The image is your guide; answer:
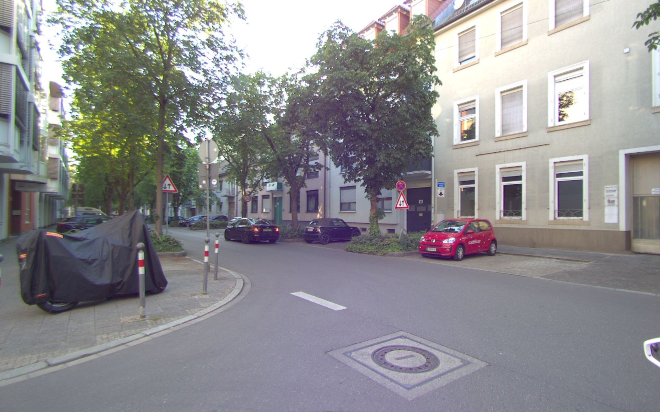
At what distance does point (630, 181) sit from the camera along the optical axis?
43.2 ft

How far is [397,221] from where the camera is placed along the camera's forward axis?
22.2 metres

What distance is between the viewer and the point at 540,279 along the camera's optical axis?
8180 millimetres

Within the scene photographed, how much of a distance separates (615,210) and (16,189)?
3371 centimetres

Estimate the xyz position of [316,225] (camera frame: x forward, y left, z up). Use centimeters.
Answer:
(1924, 91, -91)

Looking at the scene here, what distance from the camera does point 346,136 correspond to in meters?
14.2

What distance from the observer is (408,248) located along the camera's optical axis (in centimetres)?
1421

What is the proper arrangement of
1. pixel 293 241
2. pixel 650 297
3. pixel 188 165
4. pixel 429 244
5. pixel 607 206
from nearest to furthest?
pixel 650 297
pixel 429 244
pixel 607 206
pixel 293 241
pixel 188 165

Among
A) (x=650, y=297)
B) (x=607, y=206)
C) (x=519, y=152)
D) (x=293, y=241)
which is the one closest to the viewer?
(x=650, y=297)

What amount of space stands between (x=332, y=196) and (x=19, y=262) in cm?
2331

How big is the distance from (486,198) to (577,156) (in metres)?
4.22

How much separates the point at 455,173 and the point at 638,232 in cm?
809

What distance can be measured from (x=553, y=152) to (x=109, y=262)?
16470 mm

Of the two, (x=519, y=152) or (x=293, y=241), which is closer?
(x=519, y=152)

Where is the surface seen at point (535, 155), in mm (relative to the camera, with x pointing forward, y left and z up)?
(15367, -9209, 2301)

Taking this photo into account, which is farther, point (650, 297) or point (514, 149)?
point (514, 149)

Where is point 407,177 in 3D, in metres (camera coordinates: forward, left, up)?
(21.88, -4.87, 1.91)

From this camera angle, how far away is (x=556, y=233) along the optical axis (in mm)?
14605

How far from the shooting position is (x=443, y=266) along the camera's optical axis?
1004cm

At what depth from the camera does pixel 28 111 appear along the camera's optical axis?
15.0 m

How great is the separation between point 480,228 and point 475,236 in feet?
1.45

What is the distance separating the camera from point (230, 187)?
157ft

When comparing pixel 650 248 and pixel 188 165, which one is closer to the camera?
pixel 650 248
